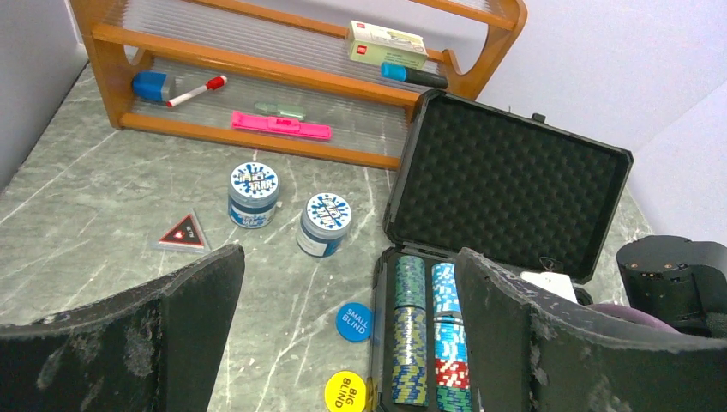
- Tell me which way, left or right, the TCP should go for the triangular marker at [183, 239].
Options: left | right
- left
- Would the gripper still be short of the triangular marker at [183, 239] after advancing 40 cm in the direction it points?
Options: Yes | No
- No
